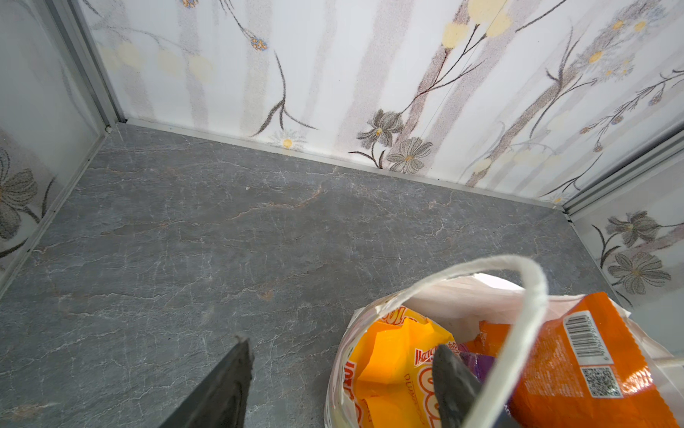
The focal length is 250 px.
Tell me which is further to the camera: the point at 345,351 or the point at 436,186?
the point at 436,186

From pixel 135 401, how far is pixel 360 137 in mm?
516

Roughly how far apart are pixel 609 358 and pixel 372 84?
0.450m

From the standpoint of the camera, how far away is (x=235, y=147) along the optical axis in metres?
0.490

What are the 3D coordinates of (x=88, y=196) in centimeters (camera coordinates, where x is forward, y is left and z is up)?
(36.2, 36.1, 2.3)

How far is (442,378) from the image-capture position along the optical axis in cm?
8.4

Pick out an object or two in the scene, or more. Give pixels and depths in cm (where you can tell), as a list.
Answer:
- yellow-orange packet [395, 362]: 19.7 cm
- orange chip bag [577, 362]

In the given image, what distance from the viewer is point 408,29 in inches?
15.85

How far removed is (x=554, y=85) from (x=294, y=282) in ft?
2.004

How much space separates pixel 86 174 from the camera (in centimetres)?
37.7

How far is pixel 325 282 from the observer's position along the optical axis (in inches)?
15.96

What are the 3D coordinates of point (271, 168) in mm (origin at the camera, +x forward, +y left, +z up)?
(490, 136, 83)

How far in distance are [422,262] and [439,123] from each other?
0.923ft

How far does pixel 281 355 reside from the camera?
1.100ft

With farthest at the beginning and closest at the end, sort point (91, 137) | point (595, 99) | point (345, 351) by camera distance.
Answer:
1. point (595, 99)
2. point (91, 137)
3. point (345, 351)

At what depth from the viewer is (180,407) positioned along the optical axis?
65 mm

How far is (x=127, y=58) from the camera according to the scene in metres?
0.396

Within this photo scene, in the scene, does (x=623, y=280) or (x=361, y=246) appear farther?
(x=623, y=280)
